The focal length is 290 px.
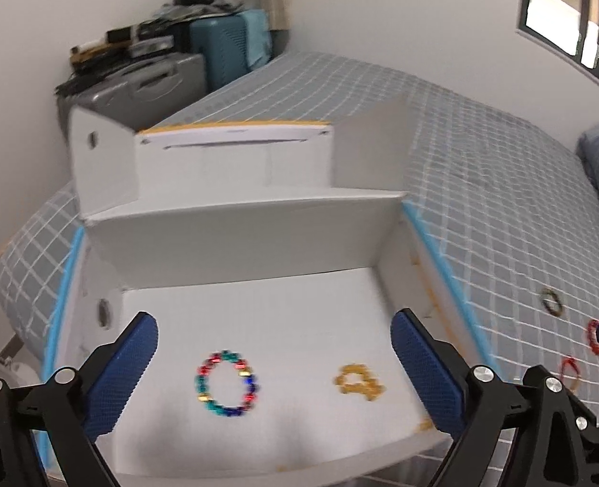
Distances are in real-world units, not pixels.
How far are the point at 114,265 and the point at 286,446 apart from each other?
0.847 ft

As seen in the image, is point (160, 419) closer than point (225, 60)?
Yes

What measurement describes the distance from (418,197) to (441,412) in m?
0.51

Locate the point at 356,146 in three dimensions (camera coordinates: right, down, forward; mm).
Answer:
(86, -143, 414)

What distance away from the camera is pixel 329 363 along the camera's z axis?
0.29 metres

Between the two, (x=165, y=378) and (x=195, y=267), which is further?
(x=195, y=267)

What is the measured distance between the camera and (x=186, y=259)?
0.970 feet

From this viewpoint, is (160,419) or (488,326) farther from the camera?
(488,326)

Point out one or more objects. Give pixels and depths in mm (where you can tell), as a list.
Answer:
- open white box (238, 228): 281 mm
- yellow bead bracelet (359, 380)
- multicoloured bead bracelet (227, 384)

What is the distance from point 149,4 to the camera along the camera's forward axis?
0.66 metres

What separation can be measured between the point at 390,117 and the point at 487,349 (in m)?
0.27

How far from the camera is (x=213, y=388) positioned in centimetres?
25.5

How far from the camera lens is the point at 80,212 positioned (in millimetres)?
220

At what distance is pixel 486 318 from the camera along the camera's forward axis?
0.34 m

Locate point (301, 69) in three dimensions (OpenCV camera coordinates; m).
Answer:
(0.019, -0.644, 0.955)

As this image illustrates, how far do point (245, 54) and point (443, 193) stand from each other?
2.817 feet

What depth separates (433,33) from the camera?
842 mm

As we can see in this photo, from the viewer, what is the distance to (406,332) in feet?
0.33
